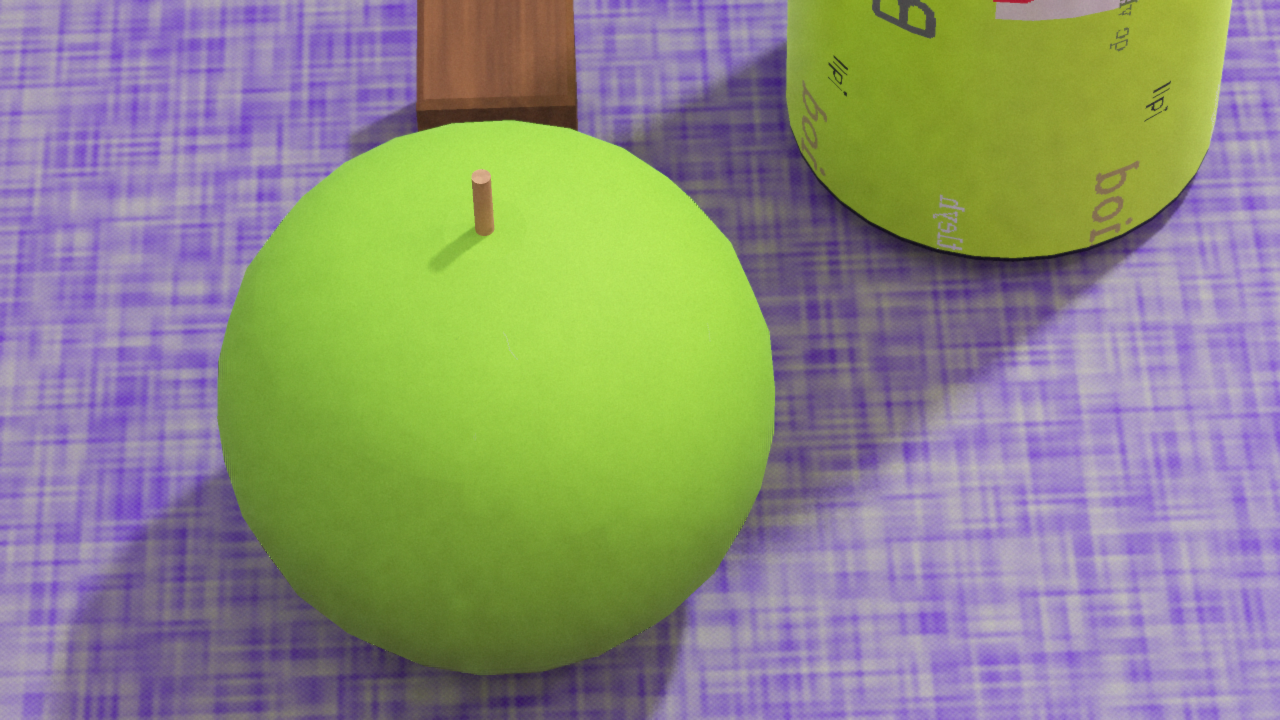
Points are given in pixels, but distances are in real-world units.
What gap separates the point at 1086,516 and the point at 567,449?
0.098 meters

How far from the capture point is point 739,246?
24.31 inches

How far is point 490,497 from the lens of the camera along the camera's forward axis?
52.0 centimetres

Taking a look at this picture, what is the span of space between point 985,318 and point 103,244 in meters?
0.134

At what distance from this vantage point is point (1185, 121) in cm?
60.2

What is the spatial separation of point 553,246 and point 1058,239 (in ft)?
0.355

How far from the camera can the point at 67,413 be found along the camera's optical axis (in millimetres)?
599

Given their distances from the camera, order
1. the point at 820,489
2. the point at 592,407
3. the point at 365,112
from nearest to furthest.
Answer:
the point at 592,407 → the point at 820,489 → the point at 365,112

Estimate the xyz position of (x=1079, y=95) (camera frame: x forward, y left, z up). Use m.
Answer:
(0.582, -0.063, 0.038)

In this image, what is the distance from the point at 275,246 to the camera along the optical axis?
21.36 inches

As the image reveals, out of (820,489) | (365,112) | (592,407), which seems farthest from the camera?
(365,112)

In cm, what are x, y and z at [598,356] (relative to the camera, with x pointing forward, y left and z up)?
(52.2, 0.5, 0.0)

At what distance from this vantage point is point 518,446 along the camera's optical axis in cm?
51.9

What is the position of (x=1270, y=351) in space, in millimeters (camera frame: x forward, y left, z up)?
(603, -93, 1)

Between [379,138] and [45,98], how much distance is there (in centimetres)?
5.4

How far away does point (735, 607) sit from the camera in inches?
22.65

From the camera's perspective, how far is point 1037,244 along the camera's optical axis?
1.990 feet

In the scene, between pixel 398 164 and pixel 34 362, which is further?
pixel 34 362

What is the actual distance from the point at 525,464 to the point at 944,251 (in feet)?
0.371

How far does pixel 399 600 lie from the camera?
53.1 centimetres

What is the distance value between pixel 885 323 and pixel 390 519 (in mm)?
112

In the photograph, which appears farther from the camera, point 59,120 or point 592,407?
point 59,120
